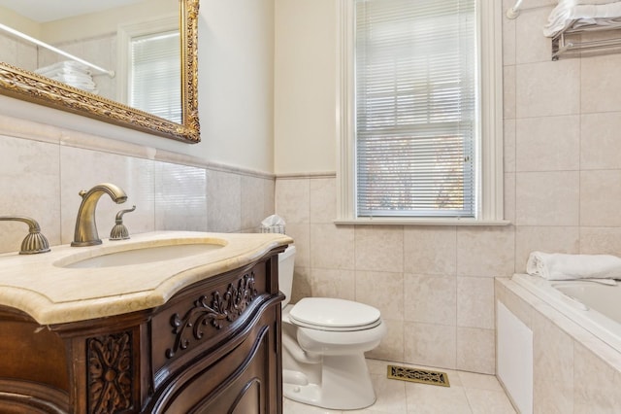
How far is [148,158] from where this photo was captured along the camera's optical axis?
1116 millimetres

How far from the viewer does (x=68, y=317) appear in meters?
0.32

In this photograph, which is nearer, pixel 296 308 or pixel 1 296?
pixel 1 296

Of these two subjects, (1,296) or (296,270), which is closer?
(1,296)

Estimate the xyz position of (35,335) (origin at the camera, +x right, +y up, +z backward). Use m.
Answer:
(-0.35, -0.16, -0.40)

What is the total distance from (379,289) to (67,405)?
5.67 ft

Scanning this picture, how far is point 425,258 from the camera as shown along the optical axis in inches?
73.2

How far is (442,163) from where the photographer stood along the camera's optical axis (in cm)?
188

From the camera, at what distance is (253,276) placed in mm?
742

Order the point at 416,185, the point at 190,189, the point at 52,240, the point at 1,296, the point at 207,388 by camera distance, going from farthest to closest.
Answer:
the point at 416,185, the point at 190,189, the point at 52,240, the point at 207,388, the point at 1,296

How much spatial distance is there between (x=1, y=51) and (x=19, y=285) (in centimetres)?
64

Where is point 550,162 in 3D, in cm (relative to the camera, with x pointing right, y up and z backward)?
(129, 24, -170)

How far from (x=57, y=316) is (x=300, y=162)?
1840 millimetres

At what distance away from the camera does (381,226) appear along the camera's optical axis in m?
1.92

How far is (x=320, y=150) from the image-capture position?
206 centimetres

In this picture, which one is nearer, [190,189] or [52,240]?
[52,240]

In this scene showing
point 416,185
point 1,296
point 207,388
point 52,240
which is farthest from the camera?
point 416,185

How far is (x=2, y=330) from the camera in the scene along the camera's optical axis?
1.36 ft

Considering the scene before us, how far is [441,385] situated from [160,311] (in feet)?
5.68

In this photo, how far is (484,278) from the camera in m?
1.79

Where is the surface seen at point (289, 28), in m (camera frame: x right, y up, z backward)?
(-0.14, 1.19, -2.12)

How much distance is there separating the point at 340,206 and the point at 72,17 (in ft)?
4.87

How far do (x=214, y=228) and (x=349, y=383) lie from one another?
0.97 meters
